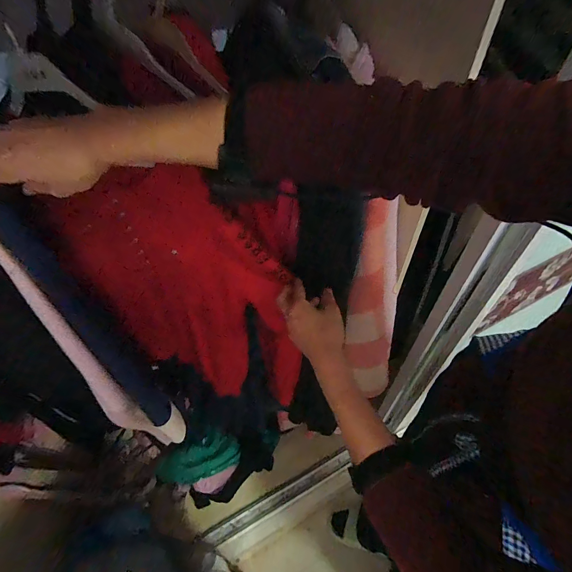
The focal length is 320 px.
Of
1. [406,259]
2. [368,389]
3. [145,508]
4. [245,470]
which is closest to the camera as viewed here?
[406,259]

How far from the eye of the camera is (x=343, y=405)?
1.137 feet

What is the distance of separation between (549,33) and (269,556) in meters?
1.468

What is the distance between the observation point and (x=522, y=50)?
0.412 m

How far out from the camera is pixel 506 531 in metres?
0.355

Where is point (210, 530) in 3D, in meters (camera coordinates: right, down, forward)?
(-0.234, 0.763, 1.004)

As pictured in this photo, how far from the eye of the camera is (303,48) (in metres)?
0.415

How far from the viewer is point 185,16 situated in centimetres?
41.8

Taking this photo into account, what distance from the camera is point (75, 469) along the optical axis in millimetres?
932

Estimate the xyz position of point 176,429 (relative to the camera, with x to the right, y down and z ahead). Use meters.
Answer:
(-0.196, 0.257, 0.578)

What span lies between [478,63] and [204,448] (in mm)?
1174

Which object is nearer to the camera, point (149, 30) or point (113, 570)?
point (149, 30)

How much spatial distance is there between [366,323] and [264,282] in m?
0.267

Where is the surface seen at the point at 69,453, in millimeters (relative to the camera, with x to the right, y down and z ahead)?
(-638, 494, 946)

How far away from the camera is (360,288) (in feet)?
1.903

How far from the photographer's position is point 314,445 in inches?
43.96

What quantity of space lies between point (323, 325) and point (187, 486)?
3.134 ft

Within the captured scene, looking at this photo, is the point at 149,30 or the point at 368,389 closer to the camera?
the point at 149,30

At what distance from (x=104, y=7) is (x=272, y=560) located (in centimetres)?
146.3

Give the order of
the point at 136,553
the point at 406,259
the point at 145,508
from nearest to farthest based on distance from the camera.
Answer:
the point at 406,259 < the point at 136,553 < the point at 145,508

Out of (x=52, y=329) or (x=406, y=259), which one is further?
(x=406, y=259)

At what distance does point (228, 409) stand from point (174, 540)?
38.7 centimetres

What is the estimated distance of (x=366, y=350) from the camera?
0.678 meters
